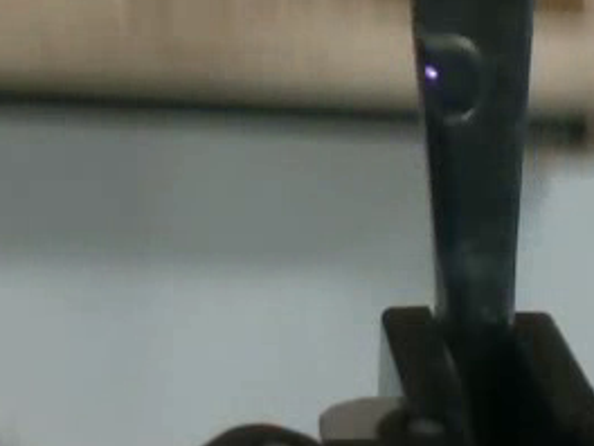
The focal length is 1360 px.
Query: need distance the surface at 590,104 to the surface at 392,438
Measure in metres.
Result: 0.205 meters.
Query: Quick one: depth of the knife at 478,12? Measure in metres.
Result: 0.165 meters.
Query: Depth reading at the surface at 358,37? Measure in metres.
Result: 0.322 meters.
Query: For the surface at 142,194 and the surface at 590,104, which is farther from the camera?
Result: The surface at 142,194.
Query: Estimate the real-world distance between the knife at 478,12 and the surface at 358,37. Measure in metres.
Result: 0.158 meters.
Query: How much distance lies between the surface at 374,140 and the surface at 221,217, point to point? Measure in metres.
Result: 0.051 meters.
Query: From where this photo was taken, how far away is the surface at 232,206? Measure in metres.
Result: 0.405 meters.
